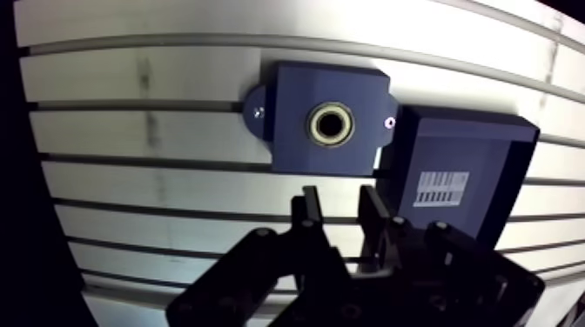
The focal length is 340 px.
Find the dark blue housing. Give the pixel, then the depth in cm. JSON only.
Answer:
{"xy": [296, 95], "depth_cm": 21.2}

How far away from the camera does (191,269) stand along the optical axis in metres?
0.322

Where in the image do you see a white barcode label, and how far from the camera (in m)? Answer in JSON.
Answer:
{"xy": [443, 187], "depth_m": 0.271}

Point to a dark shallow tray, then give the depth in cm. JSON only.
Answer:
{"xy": [522, 165], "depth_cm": 24.1}

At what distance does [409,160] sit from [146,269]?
0.906 feet

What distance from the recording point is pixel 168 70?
224 mm

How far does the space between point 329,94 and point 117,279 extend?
305 millimetres

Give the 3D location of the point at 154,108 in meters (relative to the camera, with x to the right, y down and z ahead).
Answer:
(-0.096, -0.045, 0.242)

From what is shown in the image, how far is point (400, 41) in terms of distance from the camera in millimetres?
217

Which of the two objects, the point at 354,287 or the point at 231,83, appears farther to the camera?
the point at 231,83

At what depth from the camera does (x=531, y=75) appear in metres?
0.225

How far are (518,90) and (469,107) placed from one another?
0.182 feet

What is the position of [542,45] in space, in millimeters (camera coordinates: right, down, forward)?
(231, -107, 211)

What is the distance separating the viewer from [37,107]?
238mm

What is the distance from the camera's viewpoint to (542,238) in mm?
325

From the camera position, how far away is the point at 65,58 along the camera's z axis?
8.43 inches

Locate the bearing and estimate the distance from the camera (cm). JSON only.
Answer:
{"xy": [331, 124], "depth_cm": 22.3}

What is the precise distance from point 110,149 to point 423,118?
24.5cm

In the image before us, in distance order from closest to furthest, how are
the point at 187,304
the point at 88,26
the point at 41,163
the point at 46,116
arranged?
the point at 187,304, the point at 88,26, the point at 46,116, the point at 41,163

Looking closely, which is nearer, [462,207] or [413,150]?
[413,150]

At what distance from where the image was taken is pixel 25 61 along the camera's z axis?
21.1cm

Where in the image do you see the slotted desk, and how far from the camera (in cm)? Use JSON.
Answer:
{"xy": [131, 139], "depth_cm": 25.0}
